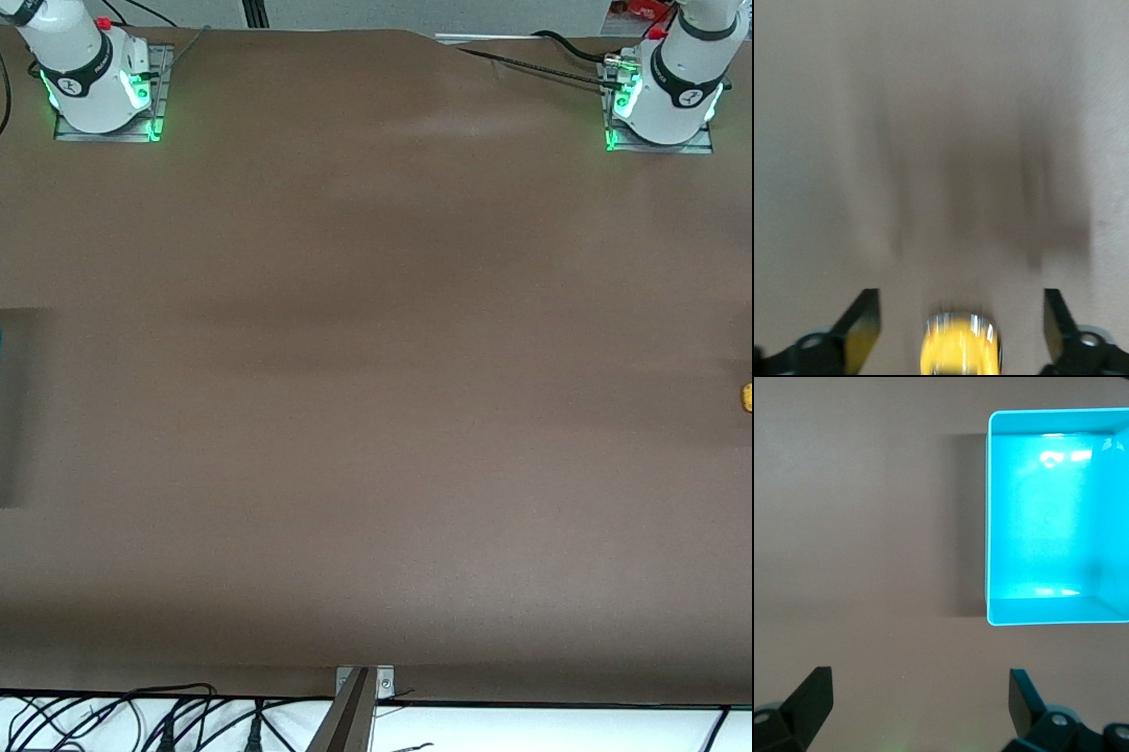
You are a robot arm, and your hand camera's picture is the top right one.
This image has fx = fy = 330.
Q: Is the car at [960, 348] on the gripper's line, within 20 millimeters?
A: no
